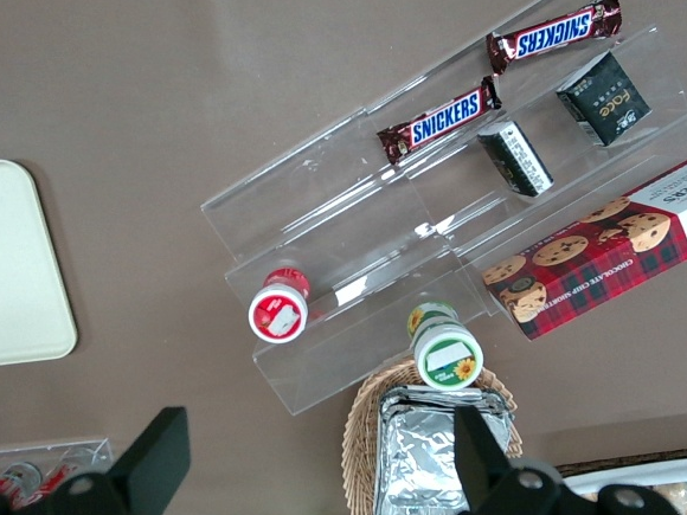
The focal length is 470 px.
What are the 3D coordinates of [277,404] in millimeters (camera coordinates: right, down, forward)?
(-87, 196, 632)

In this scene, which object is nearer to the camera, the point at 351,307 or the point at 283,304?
the point at 283,304

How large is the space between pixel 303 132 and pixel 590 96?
0.30 meters

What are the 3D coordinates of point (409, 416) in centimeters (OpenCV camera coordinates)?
(7.7, 18.5, 54.9)

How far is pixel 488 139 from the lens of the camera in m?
0.46

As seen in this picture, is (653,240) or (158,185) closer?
(653,240)

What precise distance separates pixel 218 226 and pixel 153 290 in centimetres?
11.9

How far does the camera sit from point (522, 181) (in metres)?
0.45

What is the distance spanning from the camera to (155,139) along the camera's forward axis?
0.54 meters

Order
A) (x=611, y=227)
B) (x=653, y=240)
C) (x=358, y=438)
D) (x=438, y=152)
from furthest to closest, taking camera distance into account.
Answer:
(x=358, y=438), (x=438, y=152), (x=611, y=227), (x=653, y=240)

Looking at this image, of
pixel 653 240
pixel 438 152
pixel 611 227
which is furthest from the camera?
pixel 438 152

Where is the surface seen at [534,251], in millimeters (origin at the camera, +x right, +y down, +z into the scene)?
(194, -6, 473)

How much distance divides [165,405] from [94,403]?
0.09 meters

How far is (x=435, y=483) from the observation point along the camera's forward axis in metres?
0.56

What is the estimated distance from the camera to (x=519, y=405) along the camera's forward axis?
0.63m

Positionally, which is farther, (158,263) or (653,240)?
(158,263)

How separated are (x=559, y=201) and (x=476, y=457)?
1.654ft

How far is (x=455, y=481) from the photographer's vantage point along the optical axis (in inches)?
22.94

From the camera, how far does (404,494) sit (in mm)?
559

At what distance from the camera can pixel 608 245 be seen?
37.5 cm

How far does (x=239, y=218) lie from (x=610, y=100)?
405 mm

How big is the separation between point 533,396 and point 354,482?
260 millimetres

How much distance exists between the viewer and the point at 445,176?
0.56 metres
